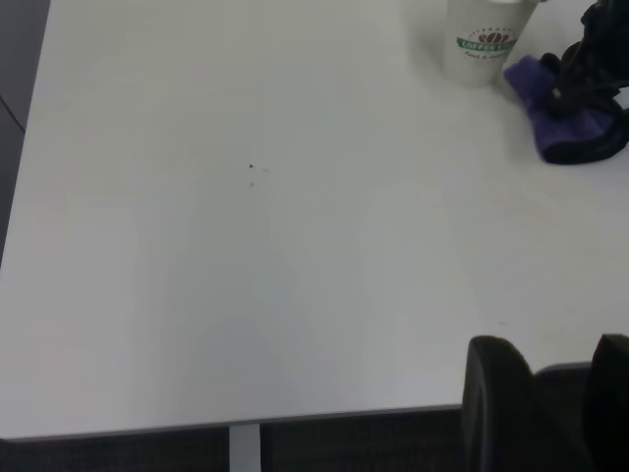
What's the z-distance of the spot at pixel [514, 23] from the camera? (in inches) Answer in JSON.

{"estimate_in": 20.9}

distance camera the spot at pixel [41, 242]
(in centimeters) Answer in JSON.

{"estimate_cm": 54.2}

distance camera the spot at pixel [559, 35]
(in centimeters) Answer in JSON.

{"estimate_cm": 64.1}

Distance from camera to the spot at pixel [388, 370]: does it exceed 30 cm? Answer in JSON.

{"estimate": true}

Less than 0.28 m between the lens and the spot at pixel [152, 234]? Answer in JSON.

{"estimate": false}

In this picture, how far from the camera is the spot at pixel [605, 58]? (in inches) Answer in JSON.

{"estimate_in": 19.4}

